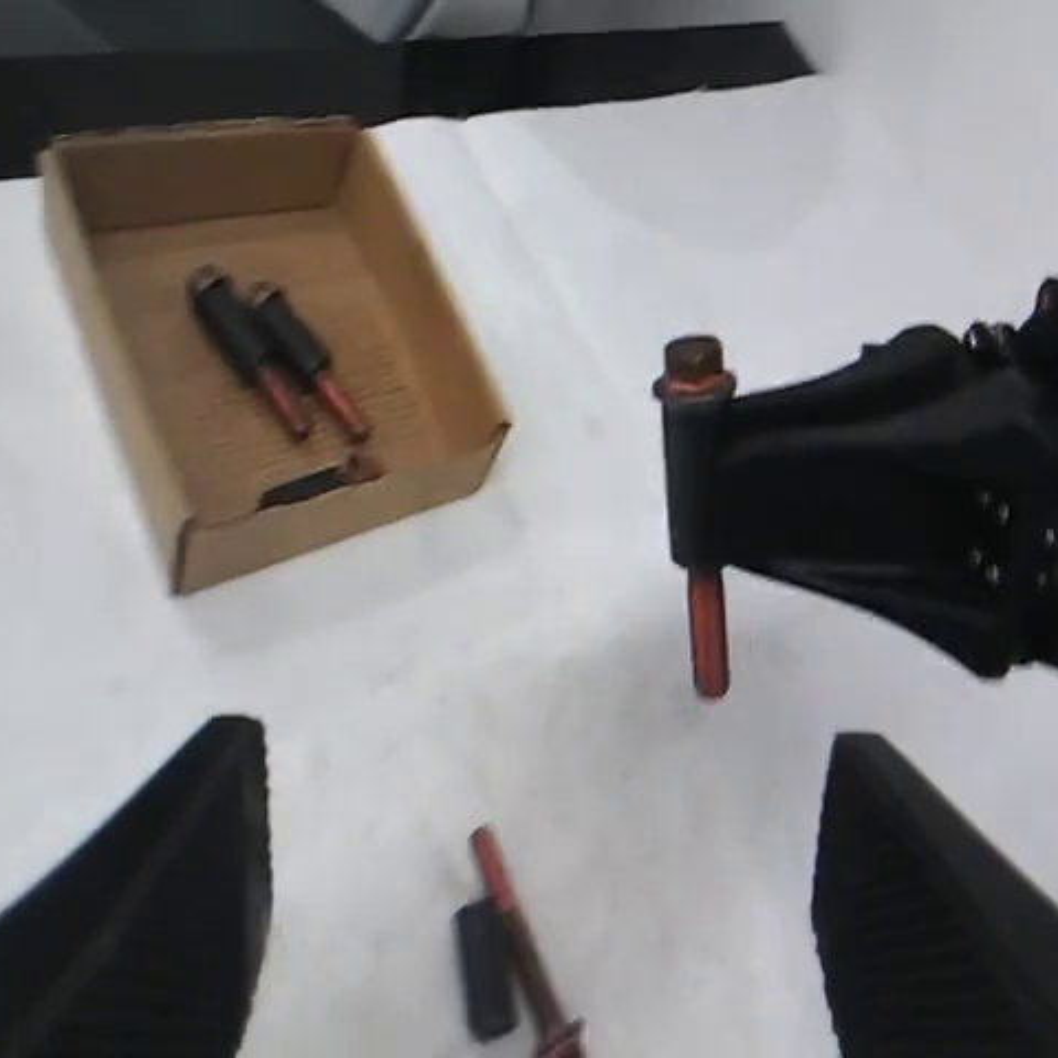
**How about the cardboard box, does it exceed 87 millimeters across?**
yep

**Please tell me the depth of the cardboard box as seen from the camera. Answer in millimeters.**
The cardboard box sits about 404 millimeters away.

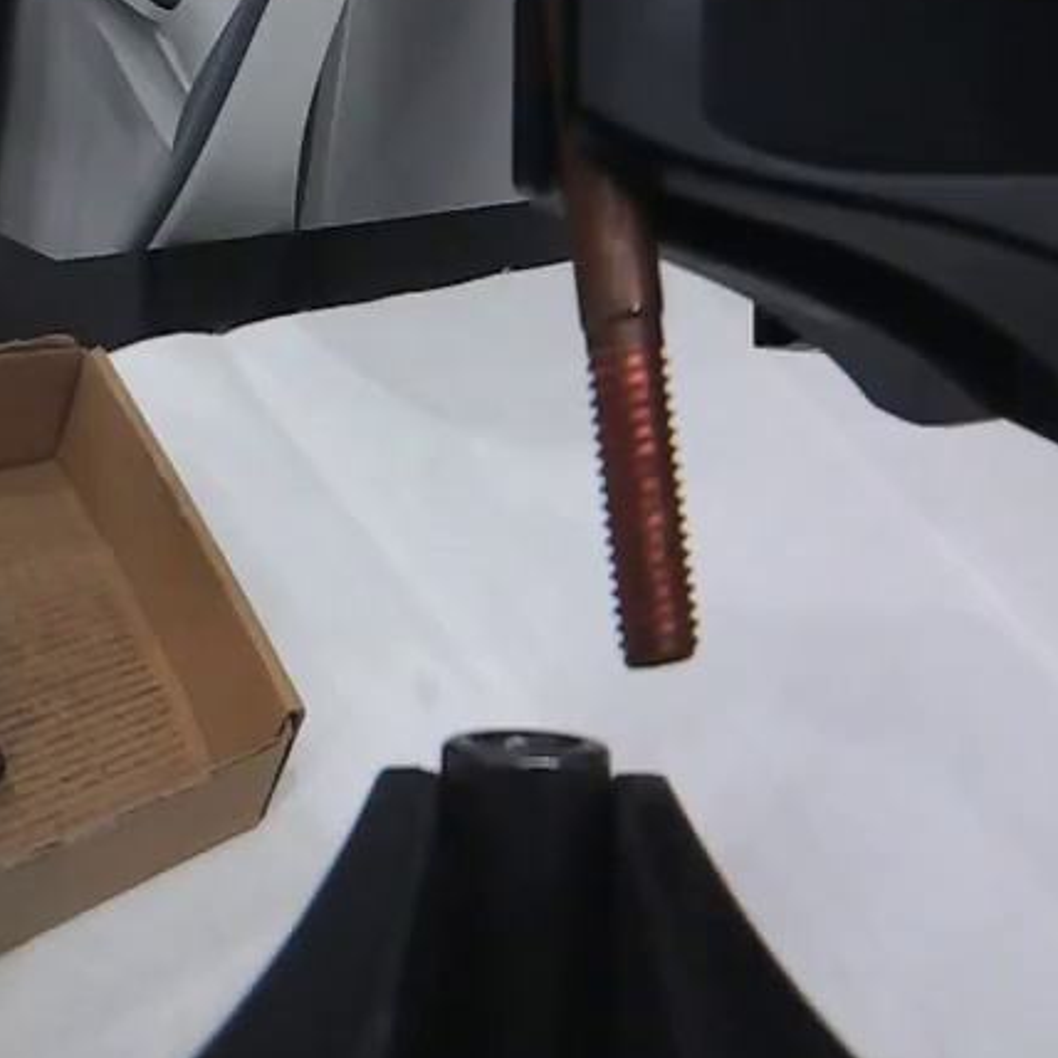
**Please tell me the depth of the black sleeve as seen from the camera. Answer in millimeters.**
The black sleeve sits about 104 millimeters away.

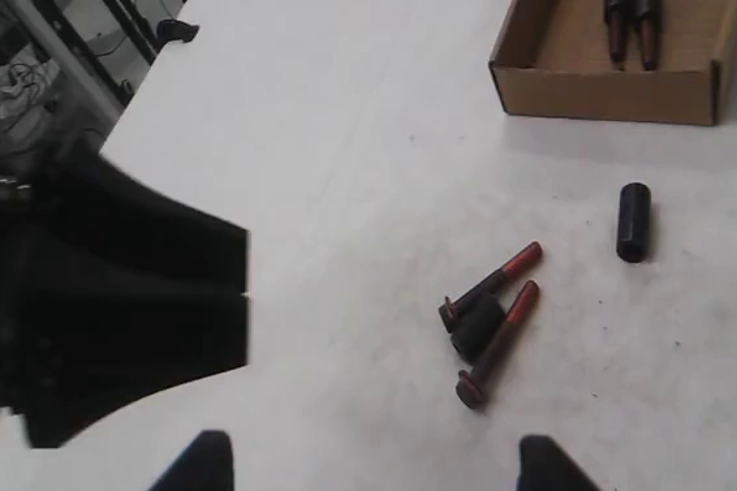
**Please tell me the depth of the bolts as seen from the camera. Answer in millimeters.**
The bolts sits about 345 millimeters away.

